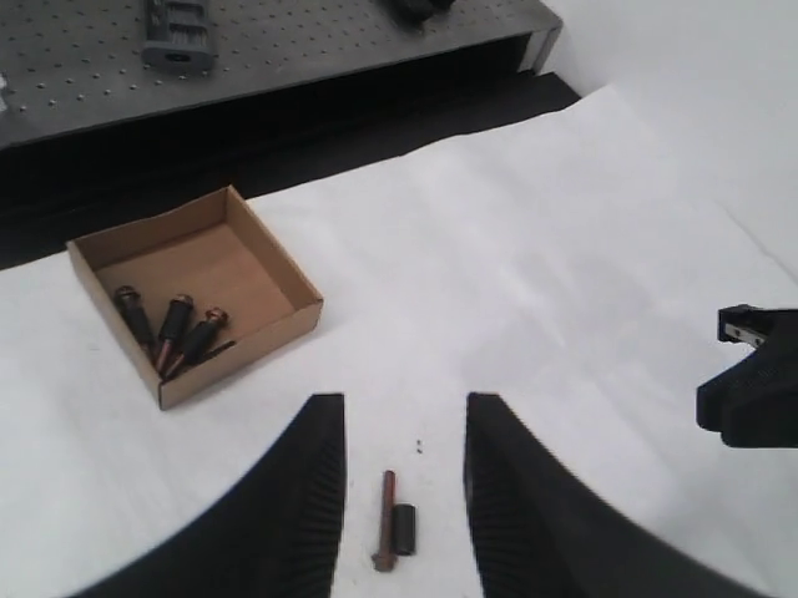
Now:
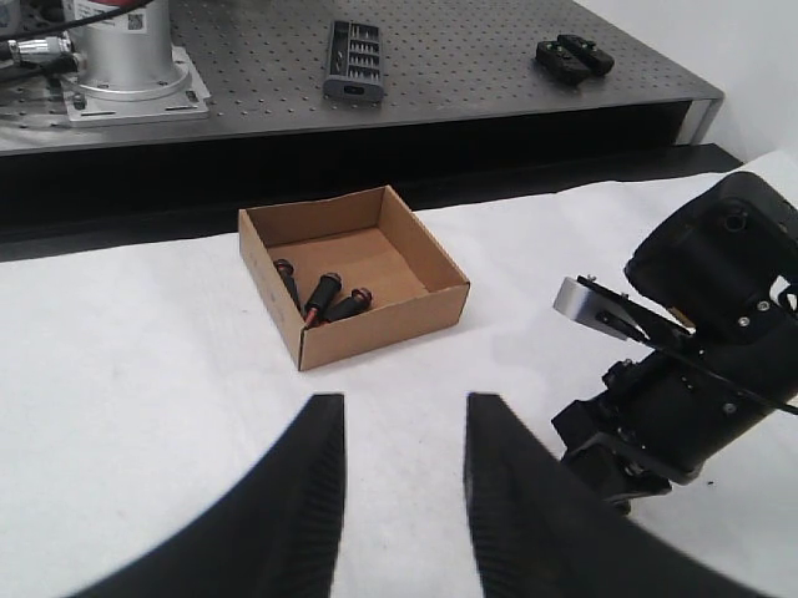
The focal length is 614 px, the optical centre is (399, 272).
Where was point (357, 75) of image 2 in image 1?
[180, 37]
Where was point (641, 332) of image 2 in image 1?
moved
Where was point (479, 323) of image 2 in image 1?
[338, 321]
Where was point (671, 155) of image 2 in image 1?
[511, 91]
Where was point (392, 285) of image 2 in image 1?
[247, 294]
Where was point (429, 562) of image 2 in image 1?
hidden
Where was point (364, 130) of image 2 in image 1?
[197, 109]
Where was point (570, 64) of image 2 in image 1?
[412, 0]
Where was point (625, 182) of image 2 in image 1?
[469, 134]
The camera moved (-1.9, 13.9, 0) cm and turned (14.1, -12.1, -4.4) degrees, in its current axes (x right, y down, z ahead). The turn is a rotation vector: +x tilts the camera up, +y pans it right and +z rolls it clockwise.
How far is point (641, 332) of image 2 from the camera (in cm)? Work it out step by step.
Match in image 1: it moved, so can't triangulate
Depth by eye ≈ 33.9 cm
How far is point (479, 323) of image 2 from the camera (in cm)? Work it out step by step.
Match in image 1: (338, 321)
Lens distortion: small
Corrected for the turn = (338, 321) rotated by (-14.1, 12.1, 4.4) degrees = (459, 480)
Parallax in y = 480 - 323 = 157 px
Pixels from centre = 480 - 272 = 208 px
Depth = (focal length × move down - pixels from centre × move ahead) / parallax = (614 × 13.9 - 208 × 0) / 157 = (8534.6 - 0) / 157 = 8534.6 / 157 = 54.4 cm
